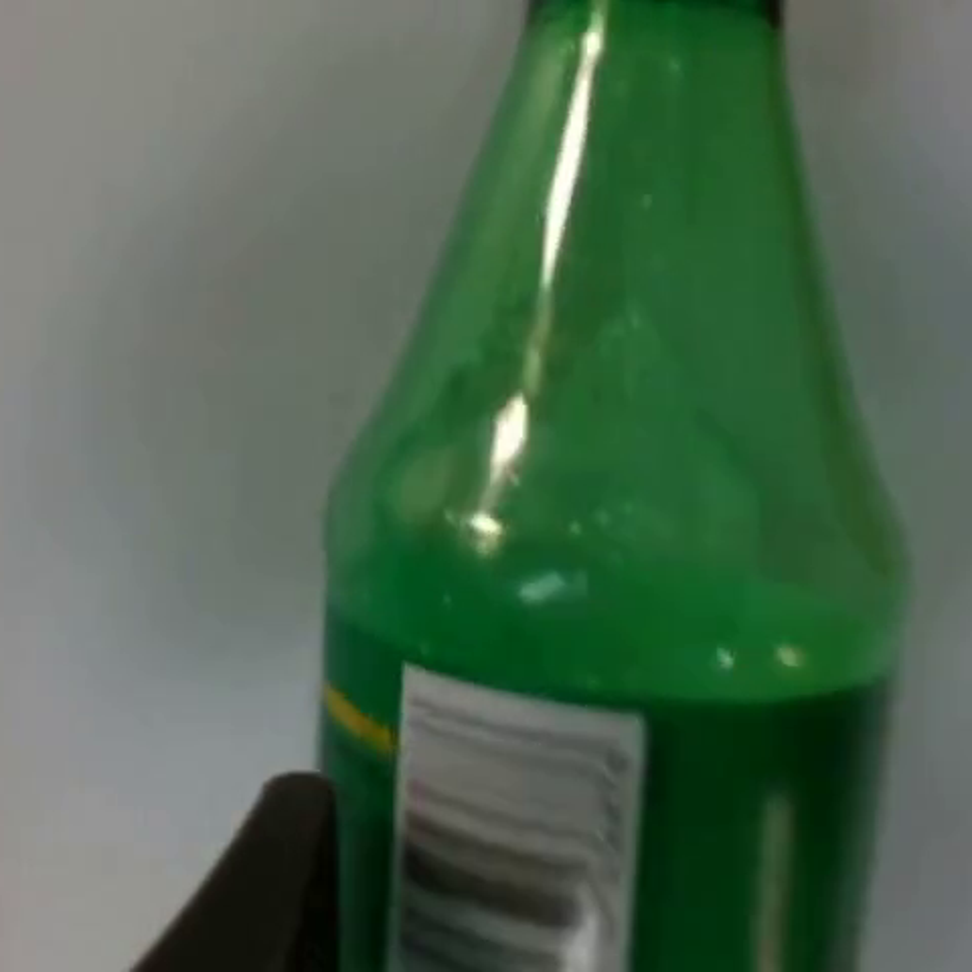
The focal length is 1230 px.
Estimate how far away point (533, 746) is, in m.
0.111
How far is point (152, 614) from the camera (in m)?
0.166
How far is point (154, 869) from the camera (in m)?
0.173
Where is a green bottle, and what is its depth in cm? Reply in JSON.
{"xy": [616, 800], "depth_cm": 11.0}
